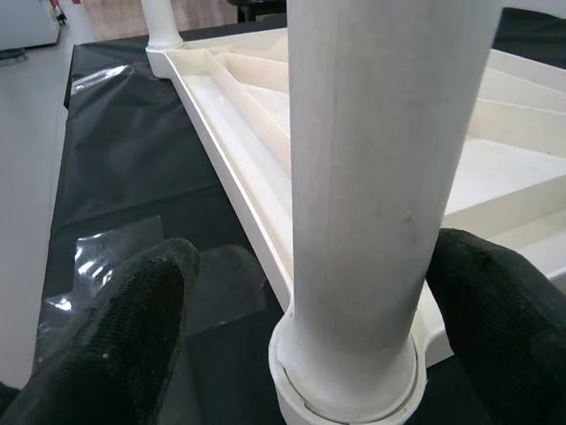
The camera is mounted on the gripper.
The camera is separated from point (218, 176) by 29.5 centimeters.
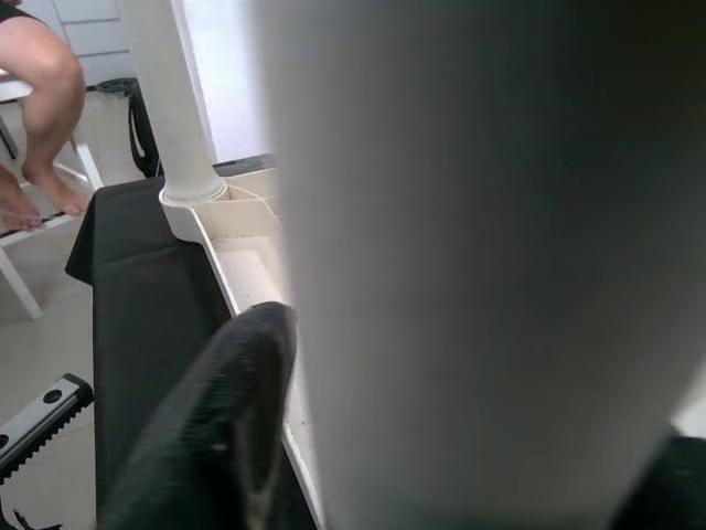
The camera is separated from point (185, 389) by 6.8 centimeters.
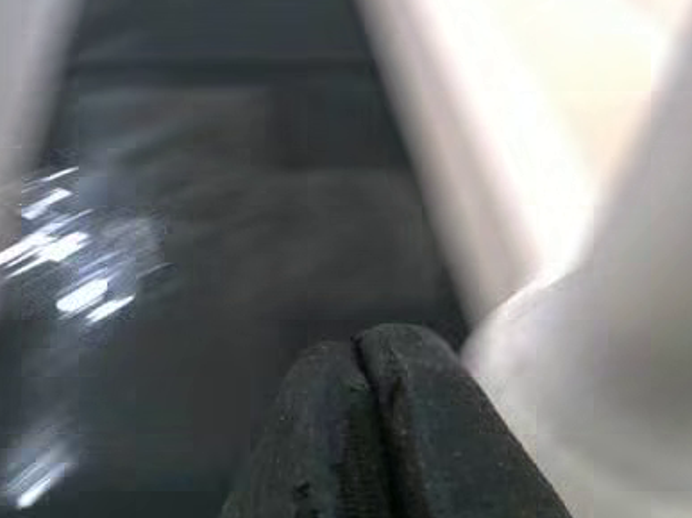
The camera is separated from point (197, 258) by 21.7 centimeters.
